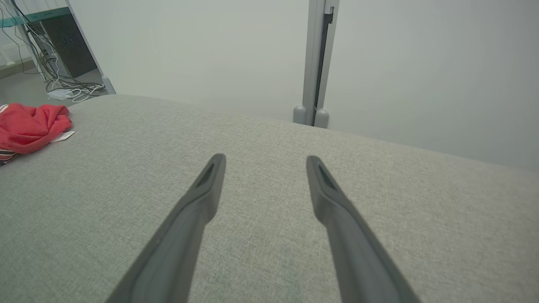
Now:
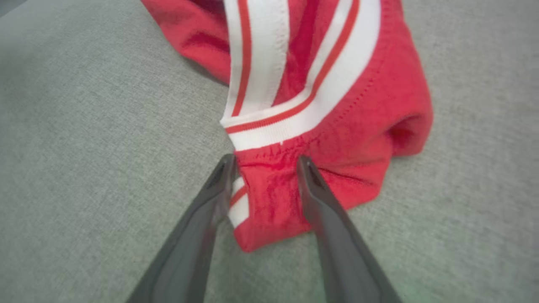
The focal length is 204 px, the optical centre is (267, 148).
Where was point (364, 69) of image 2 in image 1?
out of view
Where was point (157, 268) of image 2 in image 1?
on the gripper
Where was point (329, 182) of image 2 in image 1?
moved
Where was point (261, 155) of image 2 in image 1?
out of view
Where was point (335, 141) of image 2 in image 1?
out of view
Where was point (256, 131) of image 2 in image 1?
out of view
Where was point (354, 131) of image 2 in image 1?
out of view
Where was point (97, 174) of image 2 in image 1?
out of view
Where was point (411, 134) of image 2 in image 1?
out of view
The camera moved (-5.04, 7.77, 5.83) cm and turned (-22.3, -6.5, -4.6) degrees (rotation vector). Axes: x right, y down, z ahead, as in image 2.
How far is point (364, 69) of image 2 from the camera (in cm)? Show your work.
Match in image 1: out of view, so can't triangulate
Depth ≈ 7.8 cm
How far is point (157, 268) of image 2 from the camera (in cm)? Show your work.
Match in image 1: it moves with the camera, so can't triangulate
Depth ≈ 5.6 cm
